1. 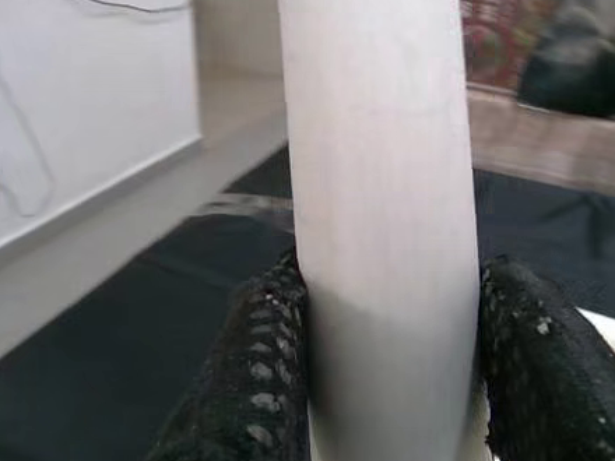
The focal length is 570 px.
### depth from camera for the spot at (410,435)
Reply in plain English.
It's roughly 8.3 centimetres from the lens.

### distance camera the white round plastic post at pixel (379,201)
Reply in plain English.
Roughly 8.1 centimetres from the viewpoint.

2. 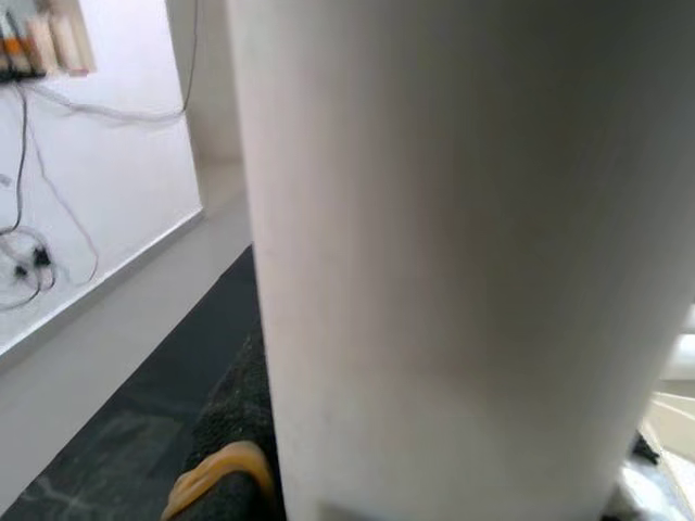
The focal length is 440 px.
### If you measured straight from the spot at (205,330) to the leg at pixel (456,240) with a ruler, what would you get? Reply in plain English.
Roughly 45.0 centimetres in a straight line.

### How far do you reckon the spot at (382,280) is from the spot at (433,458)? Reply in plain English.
Approximately 3.0 centimetres.

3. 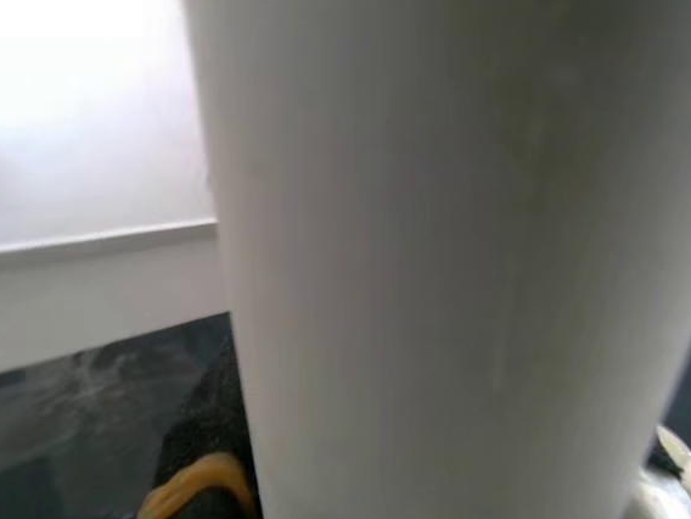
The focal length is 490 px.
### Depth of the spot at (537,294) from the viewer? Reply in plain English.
4.7 centimetres from the camera.

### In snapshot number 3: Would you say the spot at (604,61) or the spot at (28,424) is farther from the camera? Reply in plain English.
The spot at (28,424) is more distant.

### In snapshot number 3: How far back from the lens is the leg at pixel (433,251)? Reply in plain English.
4.7 centimetres from the camera.

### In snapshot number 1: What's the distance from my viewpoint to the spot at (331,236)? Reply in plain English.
That's 8.4 centimetres.

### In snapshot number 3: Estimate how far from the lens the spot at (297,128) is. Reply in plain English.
Its depth is about 4.8 centimetres.

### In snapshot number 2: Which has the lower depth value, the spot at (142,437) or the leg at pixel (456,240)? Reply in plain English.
The leg at pixel (456,240) is nearer.

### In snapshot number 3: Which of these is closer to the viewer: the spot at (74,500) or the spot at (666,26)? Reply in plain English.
the spot at (666,26)

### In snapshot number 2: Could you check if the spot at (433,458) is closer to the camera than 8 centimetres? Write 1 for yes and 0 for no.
1

